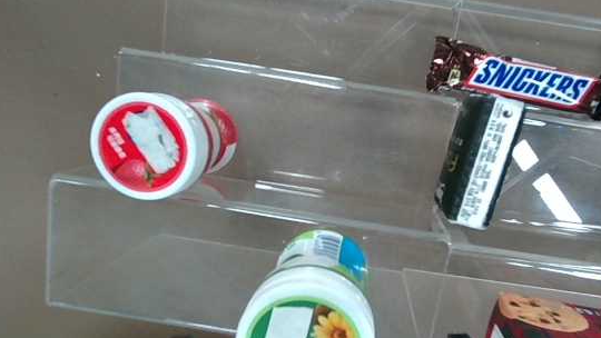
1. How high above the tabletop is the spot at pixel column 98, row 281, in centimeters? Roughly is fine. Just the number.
15
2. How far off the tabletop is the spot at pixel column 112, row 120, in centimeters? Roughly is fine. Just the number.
17
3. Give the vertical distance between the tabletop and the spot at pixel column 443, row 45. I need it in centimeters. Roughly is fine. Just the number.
3
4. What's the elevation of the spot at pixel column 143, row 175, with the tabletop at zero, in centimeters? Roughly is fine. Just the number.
17
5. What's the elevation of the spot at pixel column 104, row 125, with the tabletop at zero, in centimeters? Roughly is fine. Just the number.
17
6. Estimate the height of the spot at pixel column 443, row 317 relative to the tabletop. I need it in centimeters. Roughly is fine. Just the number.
15
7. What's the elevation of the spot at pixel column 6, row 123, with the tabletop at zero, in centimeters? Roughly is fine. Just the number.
0
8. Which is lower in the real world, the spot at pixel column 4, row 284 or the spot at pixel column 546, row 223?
spot at pixel column 4, row 284
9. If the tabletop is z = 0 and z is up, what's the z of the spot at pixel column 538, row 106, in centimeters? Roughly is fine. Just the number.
4
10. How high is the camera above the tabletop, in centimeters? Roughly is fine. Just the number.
38
